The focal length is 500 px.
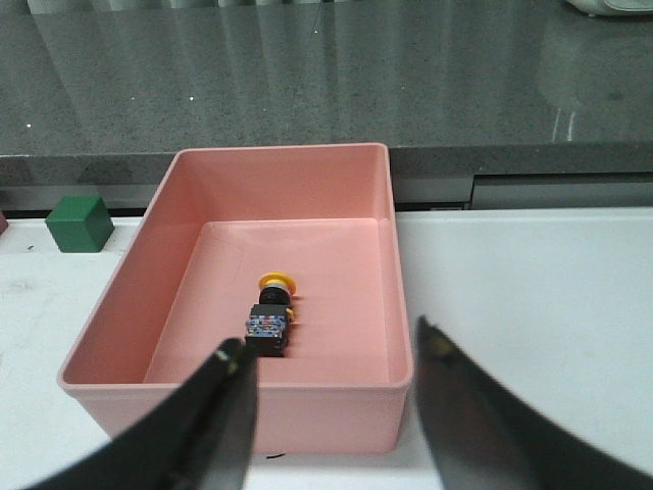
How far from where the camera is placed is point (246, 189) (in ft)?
1.985

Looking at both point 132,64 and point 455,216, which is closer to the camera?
point 455,216

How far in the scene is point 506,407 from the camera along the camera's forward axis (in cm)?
9.6

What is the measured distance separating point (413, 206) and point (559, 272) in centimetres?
19.1

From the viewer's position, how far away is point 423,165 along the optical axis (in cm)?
59.1

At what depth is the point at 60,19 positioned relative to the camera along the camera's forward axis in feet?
3.479

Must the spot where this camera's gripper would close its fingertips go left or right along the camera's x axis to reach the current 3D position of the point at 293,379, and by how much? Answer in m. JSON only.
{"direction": "left", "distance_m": 0.030}

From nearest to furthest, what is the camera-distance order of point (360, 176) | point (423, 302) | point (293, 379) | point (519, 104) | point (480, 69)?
1. point (293, 379)
2. point (423, 302)
3. point (360, 176)
4. point (519, 104)
5. point (480, 69)

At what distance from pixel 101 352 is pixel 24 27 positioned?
0.932m

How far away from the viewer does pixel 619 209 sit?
613 mm

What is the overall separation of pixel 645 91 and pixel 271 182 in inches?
19.47

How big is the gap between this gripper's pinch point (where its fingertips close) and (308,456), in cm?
31.2

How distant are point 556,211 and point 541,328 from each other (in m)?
0.196

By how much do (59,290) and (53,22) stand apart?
0.741 metres

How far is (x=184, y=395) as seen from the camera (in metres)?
0.102

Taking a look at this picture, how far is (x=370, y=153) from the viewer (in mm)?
570

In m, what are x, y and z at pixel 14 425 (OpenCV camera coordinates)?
(-0.263, 0.164, 0.432)

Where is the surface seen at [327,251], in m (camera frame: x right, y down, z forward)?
(0.004, 0.021, 0.582)

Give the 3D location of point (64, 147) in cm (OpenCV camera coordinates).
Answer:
(-31.5, -10.4, 61.8)

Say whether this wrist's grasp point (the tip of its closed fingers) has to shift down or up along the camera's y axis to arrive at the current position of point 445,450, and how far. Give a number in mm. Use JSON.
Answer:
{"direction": "down", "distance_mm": 17}

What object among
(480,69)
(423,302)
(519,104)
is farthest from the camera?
(480,69)

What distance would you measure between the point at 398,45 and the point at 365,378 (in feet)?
1.957

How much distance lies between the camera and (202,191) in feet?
1.995

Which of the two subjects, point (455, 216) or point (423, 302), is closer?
point (423, 302)

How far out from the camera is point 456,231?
599mm

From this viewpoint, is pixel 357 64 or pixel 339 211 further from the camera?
pixel 357 64

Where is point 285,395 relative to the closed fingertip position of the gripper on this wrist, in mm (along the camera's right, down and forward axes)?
(-28, 75, 217)
